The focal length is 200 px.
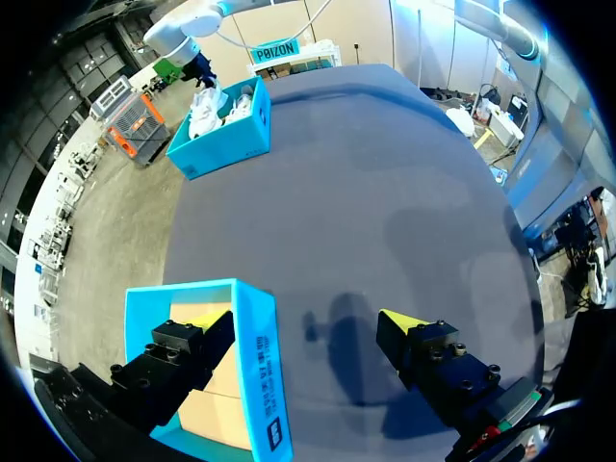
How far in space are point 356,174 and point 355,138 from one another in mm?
144

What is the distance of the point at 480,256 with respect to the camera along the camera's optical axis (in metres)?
0.32

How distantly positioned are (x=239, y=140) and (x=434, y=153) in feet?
1.78

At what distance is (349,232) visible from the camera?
405 mm

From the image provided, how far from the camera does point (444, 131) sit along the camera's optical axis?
1.558ft

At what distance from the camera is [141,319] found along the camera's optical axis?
0.31 metres

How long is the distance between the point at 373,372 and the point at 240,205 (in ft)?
1.57

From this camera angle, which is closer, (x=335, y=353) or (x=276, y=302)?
(x=335, y=353)

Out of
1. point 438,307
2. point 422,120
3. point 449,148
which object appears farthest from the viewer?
point 422,120

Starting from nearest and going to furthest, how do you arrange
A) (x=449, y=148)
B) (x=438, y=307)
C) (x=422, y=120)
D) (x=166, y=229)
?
(x=438, y=307)
(x=449, y=148)
(x=422, y=120)
(x=166, y=229)

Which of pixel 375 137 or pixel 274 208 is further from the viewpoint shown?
pixel 375 137

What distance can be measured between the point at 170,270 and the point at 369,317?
0.50 m

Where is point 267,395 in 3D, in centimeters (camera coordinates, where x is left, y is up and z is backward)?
(6.0, -24.2, -23.6)

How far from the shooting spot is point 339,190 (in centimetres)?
45.3

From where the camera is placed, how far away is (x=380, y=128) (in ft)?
1.71

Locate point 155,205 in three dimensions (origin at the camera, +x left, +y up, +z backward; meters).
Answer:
(1.736, 0.350, -1.857)

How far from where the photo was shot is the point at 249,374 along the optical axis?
0.704 feet

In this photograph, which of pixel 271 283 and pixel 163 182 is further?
pixel 163 182

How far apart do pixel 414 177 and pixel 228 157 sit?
51.7 cm

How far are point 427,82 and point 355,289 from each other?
2723 millimetres

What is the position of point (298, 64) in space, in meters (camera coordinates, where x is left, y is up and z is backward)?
(0.075, 1.750, -1.523)

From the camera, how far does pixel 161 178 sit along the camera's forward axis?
6.795 feet

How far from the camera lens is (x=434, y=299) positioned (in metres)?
0.31
